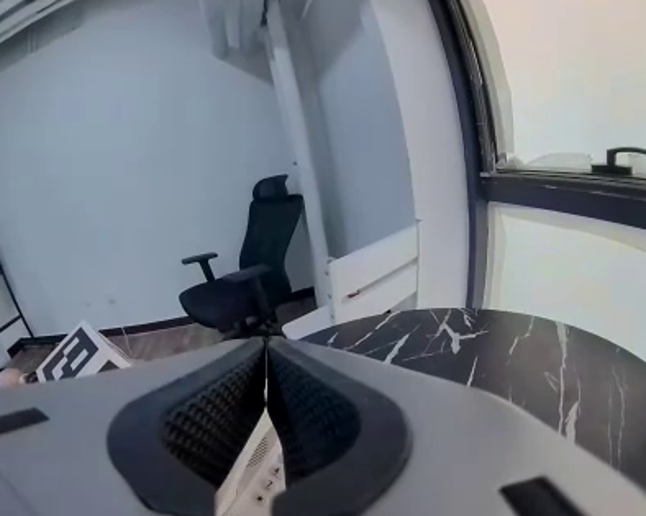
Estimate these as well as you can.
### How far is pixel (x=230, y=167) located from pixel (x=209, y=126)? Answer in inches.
13.6

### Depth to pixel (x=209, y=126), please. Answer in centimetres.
148.5

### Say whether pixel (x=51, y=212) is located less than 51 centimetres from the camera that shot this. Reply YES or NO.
NO

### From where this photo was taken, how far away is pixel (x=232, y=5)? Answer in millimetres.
943

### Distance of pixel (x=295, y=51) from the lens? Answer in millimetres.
1261

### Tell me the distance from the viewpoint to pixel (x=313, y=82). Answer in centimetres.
132.9

